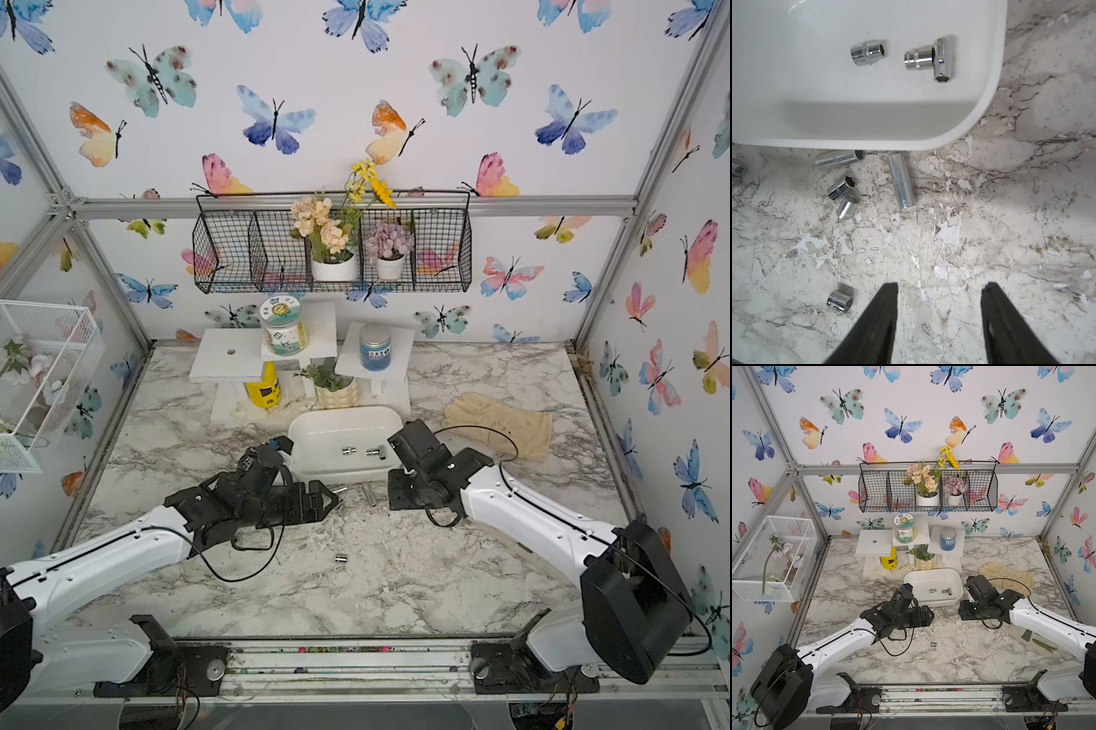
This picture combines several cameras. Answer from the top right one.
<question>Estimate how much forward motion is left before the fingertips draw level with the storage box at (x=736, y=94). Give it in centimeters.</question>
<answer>13.8 cm</answer>
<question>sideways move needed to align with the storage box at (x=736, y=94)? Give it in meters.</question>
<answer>left by 0.185 m</answer>
